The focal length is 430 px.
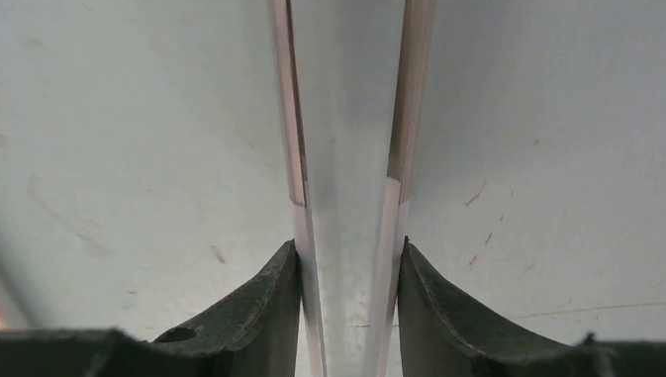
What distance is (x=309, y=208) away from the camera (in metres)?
0.163

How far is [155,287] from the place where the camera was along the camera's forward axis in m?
0.185

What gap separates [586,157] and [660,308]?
80 mm

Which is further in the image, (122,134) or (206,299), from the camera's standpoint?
(206,299)

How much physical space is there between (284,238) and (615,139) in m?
0.125

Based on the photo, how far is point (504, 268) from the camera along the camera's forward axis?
166 millimetres

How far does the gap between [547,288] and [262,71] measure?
139 mm

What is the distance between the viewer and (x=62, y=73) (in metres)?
0.150

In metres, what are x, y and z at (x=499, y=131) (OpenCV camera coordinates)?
(0.057, -0.020, 0.144)

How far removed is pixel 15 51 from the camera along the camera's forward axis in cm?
14.8

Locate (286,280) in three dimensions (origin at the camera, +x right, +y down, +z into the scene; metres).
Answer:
(-0.012, 0.023, 0.108)

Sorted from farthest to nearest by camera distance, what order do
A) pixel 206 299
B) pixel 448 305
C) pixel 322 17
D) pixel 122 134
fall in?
pixel 206 299 > pixel 122 134 > pixel 322 17 > pixel 448 305

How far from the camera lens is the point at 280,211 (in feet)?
0.540

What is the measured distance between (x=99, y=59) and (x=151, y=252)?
0.250ft

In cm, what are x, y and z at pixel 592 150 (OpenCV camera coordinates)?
(9.0, -1.3, 14.4)

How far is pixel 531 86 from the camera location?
0.137 m

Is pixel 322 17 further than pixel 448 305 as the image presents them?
Yes

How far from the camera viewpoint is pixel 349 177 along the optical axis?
0.156 meters

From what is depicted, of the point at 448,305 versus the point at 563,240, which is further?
the point at 563,240

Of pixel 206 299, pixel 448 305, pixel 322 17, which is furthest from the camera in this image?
pixel 206 299

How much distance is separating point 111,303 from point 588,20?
214 mm

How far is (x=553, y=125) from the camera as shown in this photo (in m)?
0.142

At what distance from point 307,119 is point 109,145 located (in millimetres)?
74
